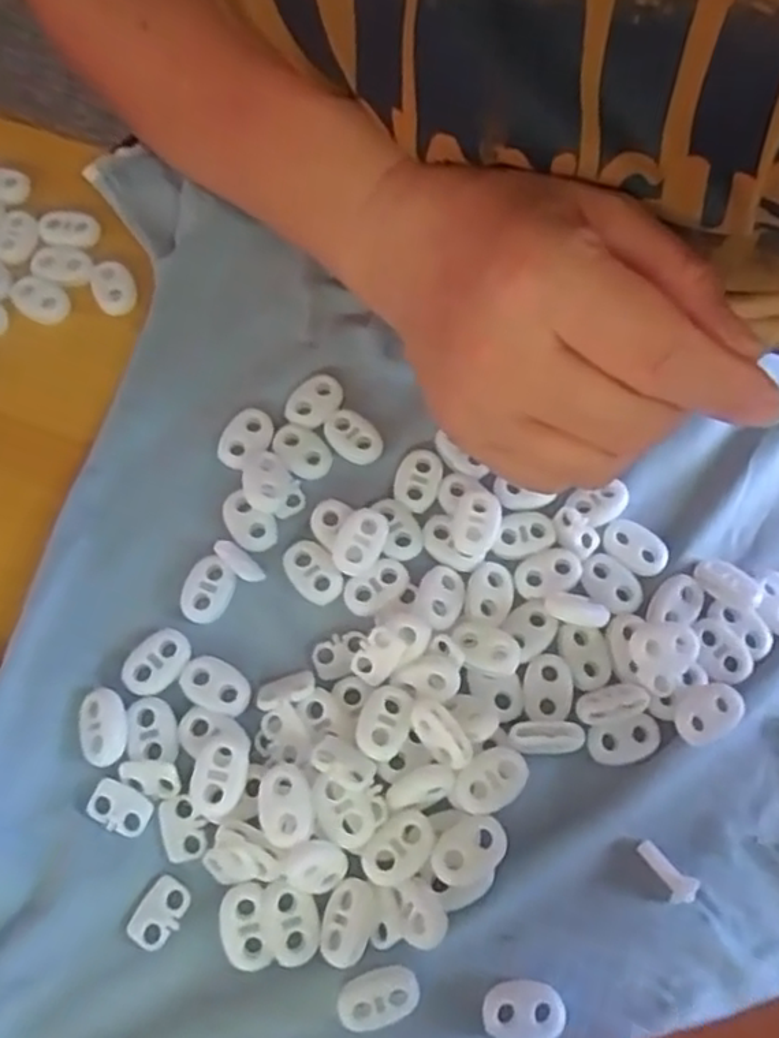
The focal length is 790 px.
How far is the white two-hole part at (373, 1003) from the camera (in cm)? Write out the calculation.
Edges: (337, 1014), (418, 983)
Physical size ≈ 2.4 cm
Size in the image = √((418 − 337)² + (1014 − 983)²) = 87 px
Distance = focal length × physical size ÷ size in the image = 790 × 2.4 ÷ 87 = 21.8 cm
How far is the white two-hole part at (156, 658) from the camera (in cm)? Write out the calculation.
Edges: (183, 635), (128, 690)
Physical size ≈ 2.4 cm
Size in the image = √((183 − 128)² + (690 − 635)²) = 78 px
Distance = focal length × physical size ÷ size in the image = 790 × 2.4 ÷ 78 = 24.3 cm
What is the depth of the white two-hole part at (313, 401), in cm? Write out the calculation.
Edges: (290, 422), (337, 380)
Physical size ≈ 2.2 cm
Size in the image = √((337 − 290)² + (422 − 380)²) = 63 px
Distance = focal length × physical size ÷ size in the image = 790 × 2.2 ÷ 63 = 27.6 cm
